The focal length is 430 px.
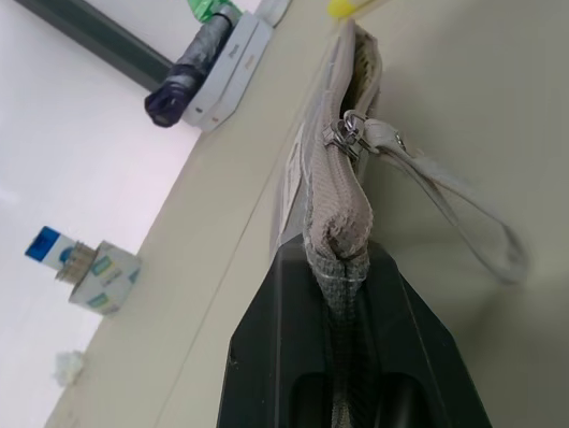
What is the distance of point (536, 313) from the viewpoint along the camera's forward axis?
0.328ft

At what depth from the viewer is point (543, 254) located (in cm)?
10.6

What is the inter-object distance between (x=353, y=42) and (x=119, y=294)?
0.50 metres

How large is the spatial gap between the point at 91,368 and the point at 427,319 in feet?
1.78

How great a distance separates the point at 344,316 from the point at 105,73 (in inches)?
38.96

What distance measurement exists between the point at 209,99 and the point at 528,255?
1.667 feet

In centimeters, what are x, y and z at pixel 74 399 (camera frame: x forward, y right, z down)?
(50.7, -25.0, 22.2)

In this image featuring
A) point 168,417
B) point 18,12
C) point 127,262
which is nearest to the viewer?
point 168,417

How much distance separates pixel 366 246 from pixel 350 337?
1.5 cm

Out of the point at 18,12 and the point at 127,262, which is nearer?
the point at 127,262

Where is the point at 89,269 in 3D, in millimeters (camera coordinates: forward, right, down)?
(537, -245, 70)

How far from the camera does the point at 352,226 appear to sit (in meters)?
0.07

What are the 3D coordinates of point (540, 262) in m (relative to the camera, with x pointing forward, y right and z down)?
(0.105, 0.064, 0.012)

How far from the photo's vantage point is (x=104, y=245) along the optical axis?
1.838 feet

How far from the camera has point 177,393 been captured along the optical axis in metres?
0.28

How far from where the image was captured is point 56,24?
858 mm

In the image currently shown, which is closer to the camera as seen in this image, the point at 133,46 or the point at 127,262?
the point at 127,262

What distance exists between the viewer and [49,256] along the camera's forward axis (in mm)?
527

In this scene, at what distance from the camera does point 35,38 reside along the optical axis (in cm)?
85.9

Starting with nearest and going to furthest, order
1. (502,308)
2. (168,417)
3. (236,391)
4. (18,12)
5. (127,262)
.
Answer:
(236,391) < (502,308) < (168,417) < (127,262) < (18,12)

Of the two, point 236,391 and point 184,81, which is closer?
point 236,391

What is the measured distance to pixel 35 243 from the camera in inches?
20.71
